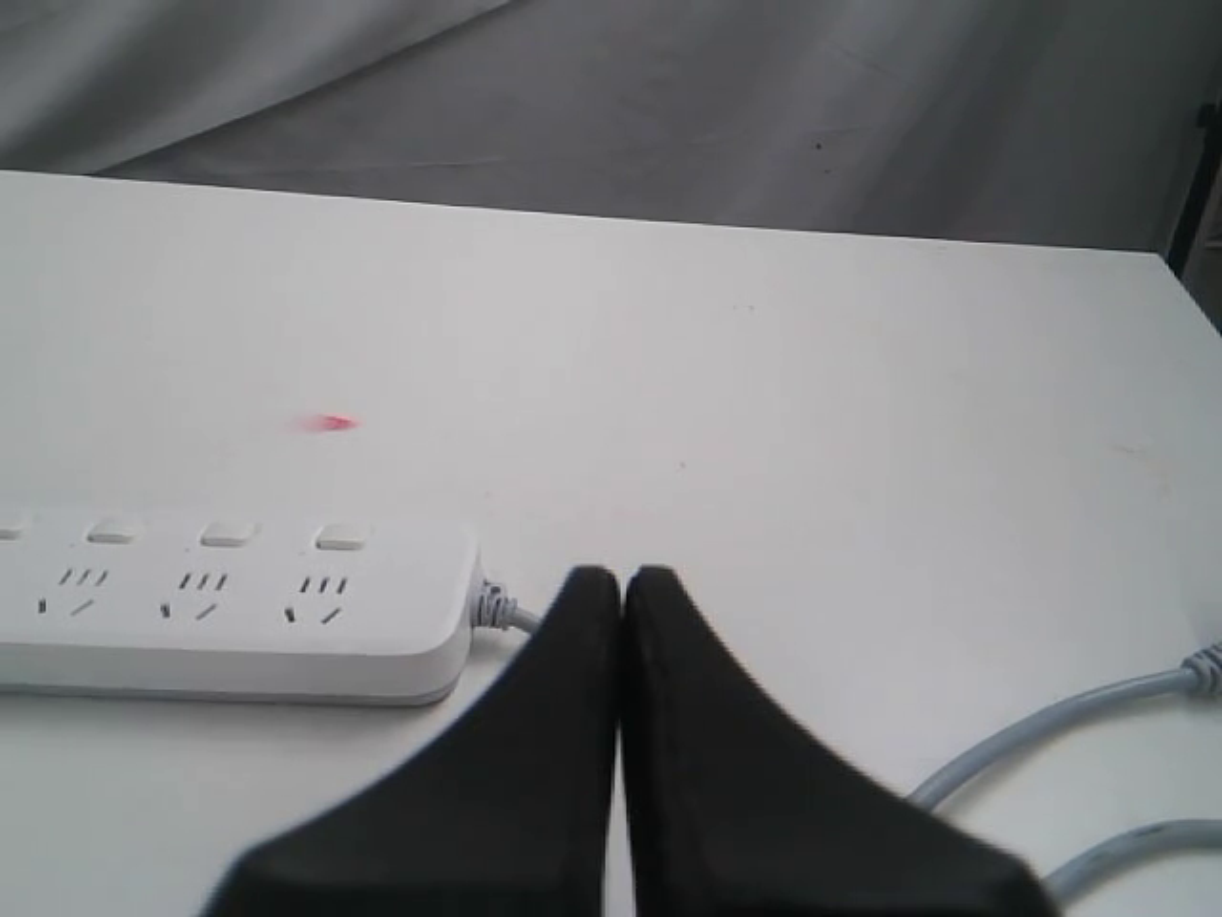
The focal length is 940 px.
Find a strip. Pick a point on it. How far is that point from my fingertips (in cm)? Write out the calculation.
Where the fingertips would meet: pixel (620, 684), depth: about 12.0 cm
Strip: pixel (230, 602), depth: about 31.9 cm
Ahead = object depth - fingertip depth = 31.9 - 12.0 = 19.9 cm
Right of the fingertips: about -12.9 cm
Down from the fingertips: about 2.8 cm
Straight-line distance = sqrt(ahead^2 + right^2 + down^2) = sqrt(19.9^2 + (-12.9)^2 + 2.8^2) = 23.9 cm
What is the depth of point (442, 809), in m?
0.063
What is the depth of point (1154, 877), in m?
0.279
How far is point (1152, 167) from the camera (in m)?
1.105
